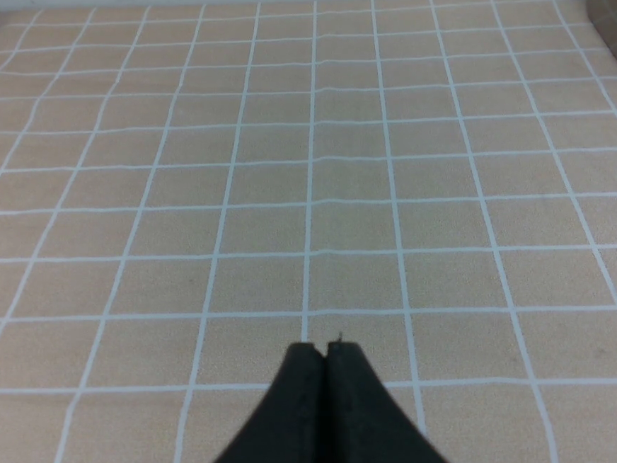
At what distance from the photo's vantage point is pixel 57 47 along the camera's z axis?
0.489 m

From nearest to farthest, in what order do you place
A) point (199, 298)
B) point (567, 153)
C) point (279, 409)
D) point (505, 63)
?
1. point (279, 409)
2. point (199, 298)
3. point (567, 153)
4. point (505, 63)

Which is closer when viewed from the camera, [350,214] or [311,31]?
[350,214]

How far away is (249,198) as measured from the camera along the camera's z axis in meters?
0.352

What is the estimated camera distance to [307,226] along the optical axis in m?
0.333

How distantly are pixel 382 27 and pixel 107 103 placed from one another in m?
0.214

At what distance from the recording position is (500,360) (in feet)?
0.881

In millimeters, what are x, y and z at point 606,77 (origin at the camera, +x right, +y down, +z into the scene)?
(197, -102, 425)

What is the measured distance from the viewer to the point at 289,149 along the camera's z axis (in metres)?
0.385

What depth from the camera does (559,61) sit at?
0.443m

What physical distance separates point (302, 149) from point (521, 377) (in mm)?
188

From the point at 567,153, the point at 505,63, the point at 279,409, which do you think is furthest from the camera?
the point at 505,63

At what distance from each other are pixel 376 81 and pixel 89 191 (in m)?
0.202

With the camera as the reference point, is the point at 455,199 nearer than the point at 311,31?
Yes

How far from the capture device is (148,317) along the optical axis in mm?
293

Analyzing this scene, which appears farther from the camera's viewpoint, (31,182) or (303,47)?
(303,47)

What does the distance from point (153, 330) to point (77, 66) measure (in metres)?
0.263

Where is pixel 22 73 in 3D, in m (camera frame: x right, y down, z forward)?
(-0.205, -0.113, 0.462)

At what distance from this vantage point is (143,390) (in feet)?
0.869

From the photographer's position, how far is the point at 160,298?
0.988ft

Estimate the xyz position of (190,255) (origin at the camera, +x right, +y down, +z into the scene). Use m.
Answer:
(-0.059, 0.012, 0.321)
